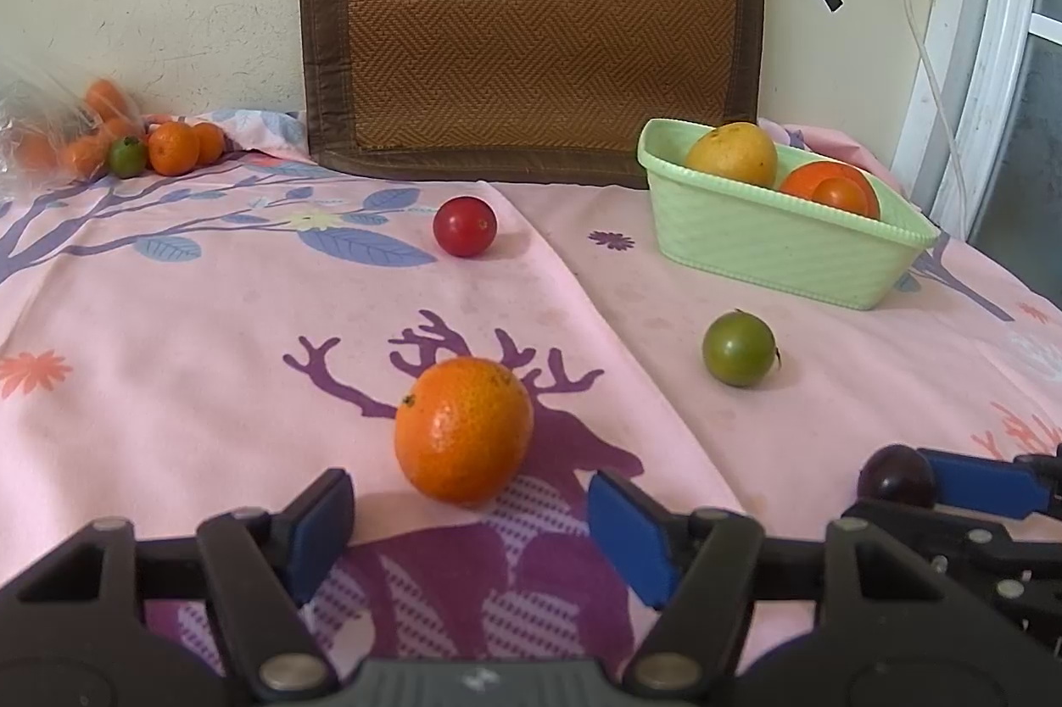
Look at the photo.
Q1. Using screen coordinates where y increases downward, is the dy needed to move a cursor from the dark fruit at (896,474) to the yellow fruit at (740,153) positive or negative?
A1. negative

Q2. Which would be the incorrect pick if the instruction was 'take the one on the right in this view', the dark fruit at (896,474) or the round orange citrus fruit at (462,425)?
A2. the round orange citrus fruit

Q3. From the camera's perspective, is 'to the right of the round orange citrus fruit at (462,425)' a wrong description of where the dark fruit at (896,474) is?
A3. no

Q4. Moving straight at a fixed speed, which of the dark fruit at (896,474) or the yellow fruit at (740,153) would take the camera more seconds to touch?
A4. the yellow fruit

